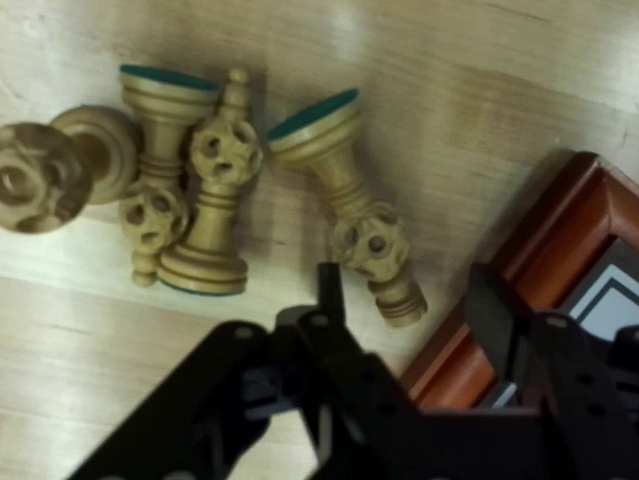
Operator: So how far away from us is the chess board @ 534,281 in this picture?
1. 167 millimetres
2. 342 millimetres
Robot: 1.
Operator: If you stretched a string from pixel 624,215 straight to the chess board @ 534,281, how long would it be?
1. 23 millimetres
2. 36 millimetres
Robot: 2.
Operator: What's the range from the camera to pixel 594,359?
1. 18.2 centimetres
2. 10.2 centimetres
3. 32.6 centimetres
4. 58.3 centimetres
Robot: 2.
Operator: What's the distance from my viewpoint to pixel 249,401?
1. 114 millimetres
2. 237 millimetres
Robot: 1.
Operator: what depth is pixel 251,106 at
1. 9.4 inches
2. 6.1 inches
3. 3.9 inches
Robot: 2.
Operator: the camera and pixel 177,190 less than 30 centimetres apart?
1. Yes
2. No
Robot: 1.
